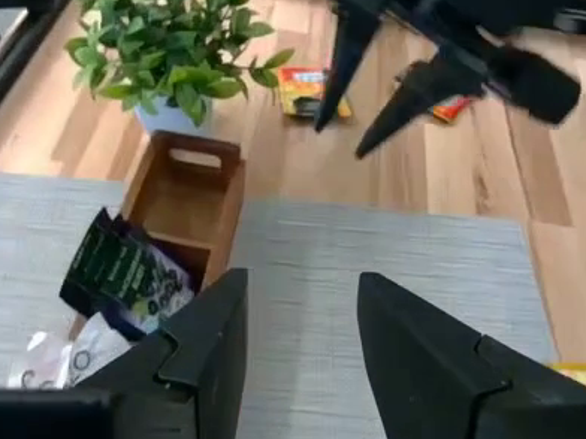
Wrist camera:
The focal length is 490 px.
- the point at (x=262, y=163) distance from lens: 0.446 meters
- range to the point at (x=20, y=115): 0.444 meters
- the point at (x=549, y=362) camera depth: 0.368 meters
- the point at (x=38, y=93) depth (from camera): 0.463 meters
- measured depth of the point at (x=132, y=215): 0.349 meters
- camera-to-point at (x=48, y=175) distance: 0.409 meters
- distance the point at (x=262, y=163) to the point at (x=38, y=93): 0.236 meters
